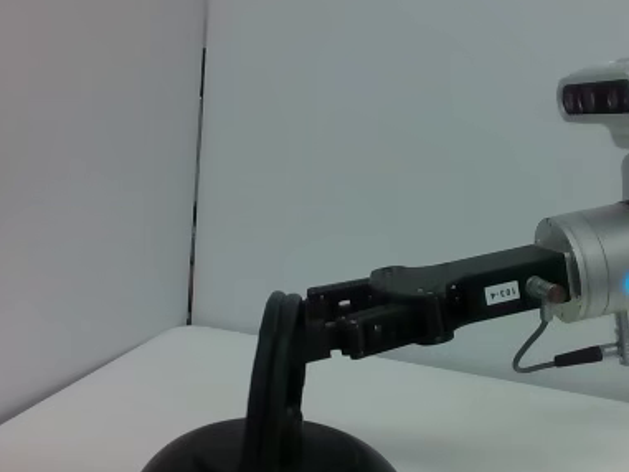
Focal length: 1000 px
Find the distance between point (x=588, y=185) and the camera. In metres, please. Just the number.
0.810
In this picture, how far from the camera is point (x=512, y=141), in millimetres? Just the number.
825
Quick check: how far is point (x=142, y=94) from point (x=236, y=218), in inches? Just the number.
6.3
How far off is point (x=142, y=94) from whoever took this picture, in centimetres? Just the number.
80.6
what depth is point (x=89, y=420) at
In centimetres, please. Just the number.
69.8
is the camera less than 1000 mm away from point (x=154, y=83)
yes
